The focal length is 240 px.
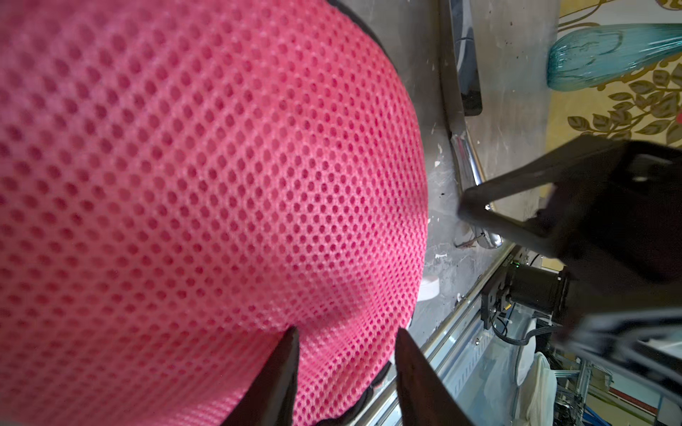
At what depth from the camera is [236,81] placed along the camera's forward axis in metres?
0.061

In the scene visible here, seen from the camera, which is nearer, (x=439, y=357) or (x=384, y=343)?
(x=384, y=343)

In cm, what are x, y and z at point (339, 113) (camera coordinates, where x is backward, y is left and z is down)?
(-7.8, 0.1, -2.9)

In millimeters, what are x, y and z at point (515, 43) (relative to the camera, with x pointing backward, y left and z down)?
(-326, -237, -209)

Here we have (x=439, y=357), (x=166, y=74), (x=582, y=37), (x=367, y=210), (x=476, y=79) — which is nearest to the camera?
(x=166, y=74)

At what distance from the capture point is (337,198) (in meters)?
0.087

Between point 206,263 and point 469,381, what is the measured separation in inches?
17.47

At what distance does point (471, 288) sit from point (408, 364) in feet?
1.020

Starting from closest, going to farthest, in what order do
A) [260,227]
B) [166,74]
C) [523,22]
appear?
[166,74] < [260,227] < [523,22]

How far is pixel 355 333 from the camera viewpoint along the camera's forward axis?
0.370 feet

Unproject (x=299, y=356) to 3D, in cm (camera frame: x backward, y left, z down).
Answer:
(-9.9, 1.8, 5.9)

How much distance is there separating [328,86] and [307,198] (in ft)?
0.111

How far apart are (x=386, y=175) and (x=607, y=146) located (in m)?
0.110

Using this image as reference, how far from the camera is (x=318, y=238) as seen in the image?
0.088 m

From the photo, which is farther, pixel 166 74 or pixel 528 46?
pixel 528 46

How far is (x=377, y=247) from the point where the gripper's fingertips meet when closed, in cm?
3.9

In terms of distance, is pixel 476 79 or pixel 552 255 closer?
pixel 552 255

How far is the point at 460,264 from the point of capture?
296 mm

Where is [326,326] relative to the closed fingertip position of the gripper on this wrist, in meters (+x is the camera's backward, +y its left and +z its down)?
(-0.007, 0.007, -0.002)

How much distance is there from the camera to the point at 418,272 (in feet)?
0.439

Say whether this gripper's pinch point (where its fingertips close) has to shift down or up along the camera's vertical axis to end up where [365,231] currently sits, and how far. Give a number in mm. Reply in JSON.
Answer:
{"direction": "up", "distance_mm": 40}

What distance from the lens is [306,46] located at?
69 mm

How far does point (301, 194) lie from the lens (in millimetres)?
80

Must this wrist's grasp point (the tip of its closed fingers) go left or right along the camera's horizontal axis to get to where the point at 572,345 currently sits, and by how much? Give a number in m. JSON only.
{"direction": "right", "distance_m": 0.098}

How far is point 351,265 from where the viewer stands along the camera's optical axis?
102 mm

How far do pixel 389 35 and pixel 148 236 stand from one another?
17.8cm

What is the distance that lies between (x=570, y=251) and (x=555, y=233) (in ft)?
0.057
